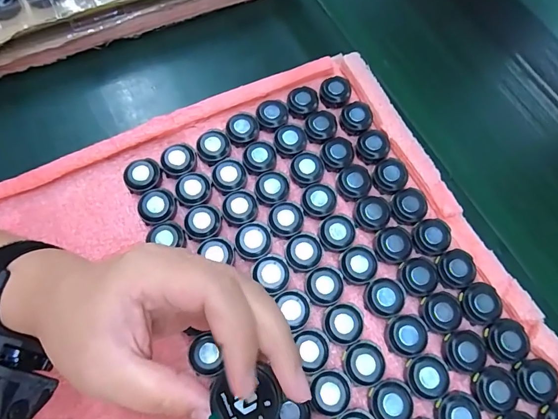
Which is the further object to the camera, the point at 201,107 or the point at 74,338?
the point at 201,107

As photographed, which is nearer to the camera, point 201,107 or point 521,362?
point 521,362

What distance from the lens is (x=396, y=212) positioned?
12.67 inches

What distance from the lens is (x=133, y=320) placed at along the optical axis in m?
0.169

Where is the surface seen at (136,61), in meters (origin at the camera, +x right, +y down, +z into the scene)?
(-0.147, -0.153, 0.405)

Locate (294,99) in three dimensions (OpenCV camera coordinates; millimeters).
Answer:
(14, -101, 357)

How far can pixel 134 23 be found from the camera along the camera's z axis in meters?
0.389

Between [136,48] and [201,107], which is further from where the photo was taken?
[136,48]

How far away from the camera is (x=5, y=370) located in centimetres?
21.0

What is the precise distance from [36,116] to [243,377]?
13.50 inches

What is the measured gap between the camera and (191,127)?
35.3 cm

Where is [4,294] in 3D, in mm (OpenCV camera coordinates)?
(-147, 45, 211)

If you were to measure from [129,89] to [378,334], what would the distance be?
1.056ft

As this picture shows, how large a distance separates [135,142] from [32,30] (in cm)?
14.3

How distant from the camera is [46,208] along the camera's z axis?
320 mm

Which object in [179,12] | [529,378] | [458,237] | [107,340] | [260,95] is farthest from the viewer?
[179,12]

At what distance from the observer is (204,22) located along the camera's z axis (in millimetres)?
426

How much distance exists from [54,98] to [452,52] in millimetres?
619

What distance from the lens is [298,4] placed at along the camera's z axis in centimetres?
45.8

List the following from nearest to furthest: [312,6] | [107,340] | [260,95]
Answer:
[107,340] → [260,95] → [312,6]

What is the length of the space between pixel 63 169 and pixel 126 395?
0.227 meters

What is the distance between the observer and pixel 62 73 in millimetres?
392

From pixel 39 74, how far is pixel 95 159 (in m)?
0.136
